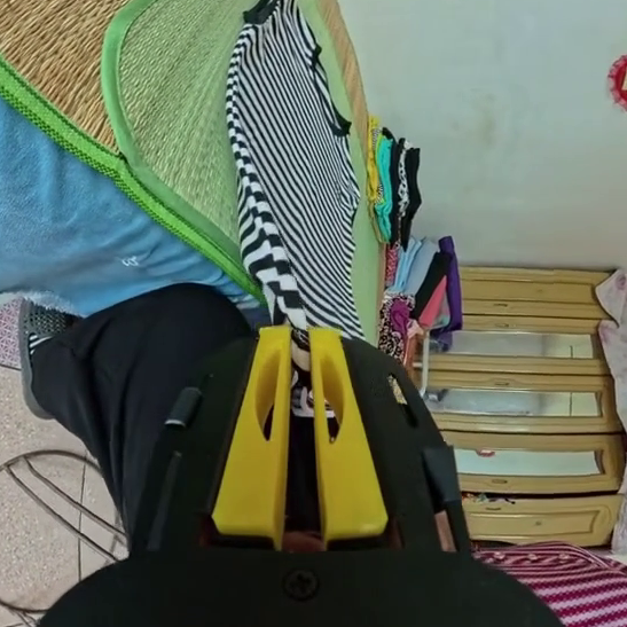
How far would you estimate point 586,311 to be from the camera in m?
2.065

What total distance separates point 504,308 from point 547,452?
3.744ft

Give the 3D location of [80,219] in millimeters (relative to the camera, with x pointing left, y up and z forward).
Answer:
(189, 81, 217)

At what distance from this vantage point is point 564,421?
189.6cm

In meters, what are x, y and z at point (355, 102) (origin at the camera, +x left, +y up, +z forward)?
(-0.167, 0.815, 1.098)

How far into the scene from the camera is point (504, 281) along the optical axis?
2.372 metres

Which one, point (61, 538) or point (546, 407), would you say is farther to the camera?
point (546, 407)

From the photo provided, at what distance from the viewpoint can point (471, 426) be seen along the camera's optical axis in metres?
2.105

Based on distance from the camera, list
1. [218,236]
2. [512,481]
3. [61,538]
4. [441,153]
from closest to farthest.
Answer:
[218,236] → [61,538] → [441,153] → [512,481]

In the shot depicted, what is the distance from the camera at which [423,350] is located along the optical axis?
2.283 metres

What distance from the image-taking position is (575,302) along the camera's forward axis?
211.9 centimetres

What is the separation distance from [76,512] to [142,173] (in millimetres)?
1047

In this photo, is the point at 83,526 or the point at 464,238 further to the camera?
the point at 464,238

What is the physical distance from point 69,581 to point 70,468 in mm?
409

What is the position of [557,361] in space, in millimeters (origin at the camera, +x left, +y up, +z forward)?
(-1894, -330, 2061)

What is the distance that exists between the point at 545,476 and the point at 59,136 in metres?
2.721

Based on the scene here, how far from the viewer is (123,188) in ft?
0.687

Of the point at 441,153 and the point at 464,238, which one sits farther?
the point at 464,238

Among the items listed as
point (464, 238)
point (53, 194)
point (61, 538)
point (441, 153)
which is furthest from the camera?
point (464, 238)

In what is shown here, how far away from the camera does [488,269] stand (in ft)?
8.052

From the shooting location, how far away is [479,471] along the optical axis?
6.382 ft

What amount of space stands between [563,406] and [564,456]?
38.4cm

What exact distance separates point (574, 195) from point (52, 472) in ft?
9.172
